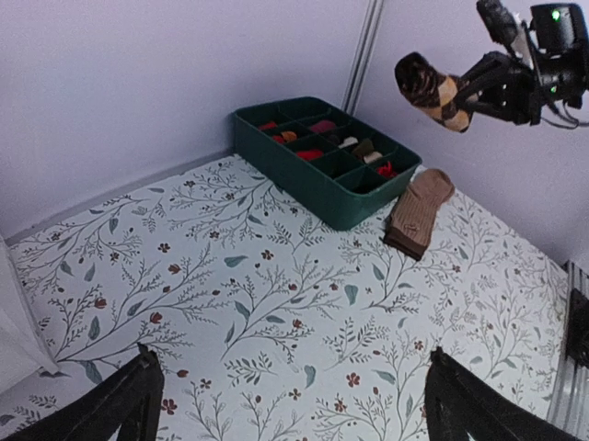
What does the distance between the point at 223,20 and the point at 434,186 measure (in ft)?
1.75

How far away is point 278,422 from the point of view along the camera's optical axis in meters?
0.27

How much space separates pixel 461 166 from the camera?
2.306 feet

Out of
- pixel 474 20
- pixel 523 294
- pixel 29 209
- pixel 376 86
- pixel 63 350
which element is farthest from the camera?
pixel 376 86

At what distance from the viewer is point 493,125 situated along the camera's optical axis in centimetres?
60.1

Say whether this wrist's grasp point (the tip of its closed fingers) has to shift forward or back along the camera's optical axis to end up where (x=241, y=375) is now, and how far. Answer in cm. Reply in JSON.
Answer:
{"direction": "forward", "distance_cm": 20.3}

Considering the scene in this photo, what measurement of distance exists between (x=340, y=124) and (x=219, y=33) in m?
0.33

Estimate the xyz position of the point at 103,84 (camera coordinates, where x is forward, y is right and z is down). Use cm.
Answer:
(37.0, -27.1, -19.0)

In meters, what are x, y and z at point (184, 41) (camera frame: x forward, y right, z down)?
(0.423, -0.168, -0.276)

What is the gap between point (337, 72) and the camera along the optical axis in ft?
2.48

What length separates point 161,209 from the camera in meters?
0.46

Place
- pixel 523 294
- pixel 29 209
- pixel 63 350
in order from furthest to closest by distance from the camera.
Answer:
pixel 523 294 → pixel 29 209 → pixel 63 350

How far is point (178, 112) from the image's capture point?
19.69 inches

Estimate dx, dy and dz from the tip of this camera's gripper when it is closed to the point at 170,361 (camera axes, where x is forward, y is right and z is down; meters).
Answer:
(0.198, -0.128, 0.102)

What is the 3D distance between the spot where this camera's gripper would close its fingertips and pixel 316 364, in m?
0.26

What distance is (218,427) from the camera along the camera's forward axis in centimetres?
25.0

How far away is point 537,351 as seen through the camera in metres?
0.36

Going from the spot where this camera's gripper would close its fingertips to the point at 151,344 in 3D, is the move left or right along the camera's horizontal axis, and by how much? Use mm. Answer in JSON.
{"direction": "left", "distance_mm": 153}

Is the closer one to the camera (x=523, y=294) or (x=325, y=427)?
(x=325, y=427)

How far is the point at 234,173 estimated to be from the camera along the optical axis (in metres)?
0.56

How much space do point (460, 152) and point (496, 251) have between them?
280 mm

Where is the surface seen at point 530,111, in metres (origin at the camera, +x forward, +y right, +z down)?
(0.266, 0.266, -0.117)

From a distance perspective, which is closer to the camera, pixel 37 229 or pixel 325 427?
pixel 325 427

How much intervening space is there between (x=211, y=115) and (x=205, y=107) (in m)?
0.02

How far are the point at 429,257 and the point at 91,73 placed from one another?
586mm

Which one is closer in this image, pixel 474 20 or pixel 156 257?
pixel 156 257

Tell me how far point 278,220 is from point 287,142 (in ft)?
0.48
